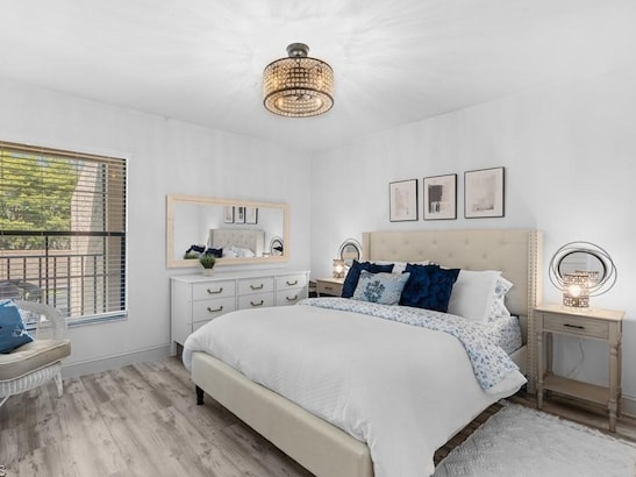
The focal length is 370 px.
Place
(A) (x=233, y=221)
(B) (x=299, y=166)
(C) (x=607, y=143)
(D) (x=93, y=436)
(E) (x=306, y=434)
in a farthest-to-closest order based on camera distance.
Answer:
1. (B) (x=299, y=166)
2. (A) (x=233, y=221)
3. (C) (x=607, y=143)
4. (D) (x=93, y=436)
5. (E) (x=306, y=434)

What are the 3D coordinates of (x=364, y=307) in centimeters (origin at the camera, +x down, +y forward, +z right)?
(54, 290, 36)

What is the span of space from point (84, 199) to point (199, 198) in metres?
1.13

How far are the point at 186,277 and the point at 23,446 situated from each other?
1.97 m

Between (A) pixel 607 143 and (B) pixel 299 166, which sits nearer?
(A) pixel 607 143

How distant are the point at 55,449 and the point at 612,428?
3501mm

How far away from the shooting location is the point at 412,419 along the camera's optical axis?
67.1 inches

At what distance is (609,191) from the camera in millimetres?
2891

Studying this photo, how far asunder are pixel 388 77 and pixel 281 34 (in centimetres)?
100

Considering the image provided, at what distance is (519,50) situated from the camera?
8.37 ft

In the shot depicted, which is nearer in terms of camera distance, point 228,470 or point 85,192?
point 228,470

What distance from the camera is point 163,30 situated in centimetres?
220

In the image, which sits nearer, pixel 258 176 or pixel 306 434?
pixel 306 434

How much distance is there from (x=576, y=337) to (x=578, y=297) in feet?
1.21

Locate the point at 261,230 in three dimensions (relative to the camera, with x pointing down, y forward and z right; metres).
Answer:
(-0.10, 4.68, -0.74)

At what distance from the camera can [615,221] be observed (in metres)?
2.87

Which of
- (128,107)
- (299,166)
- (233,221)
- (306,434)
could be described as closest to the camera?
(306,434)

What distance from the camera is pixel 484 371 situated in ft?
7.23

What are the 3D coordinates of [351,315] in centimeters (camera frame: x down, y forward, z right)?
(57, 274, 24)

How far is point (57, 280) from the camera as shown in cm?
317

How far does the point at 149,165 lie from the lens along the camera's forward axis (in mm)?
3696

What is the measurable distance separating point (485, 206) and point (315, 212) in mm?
2336

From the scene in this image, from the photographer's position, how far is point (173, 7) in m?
1.99
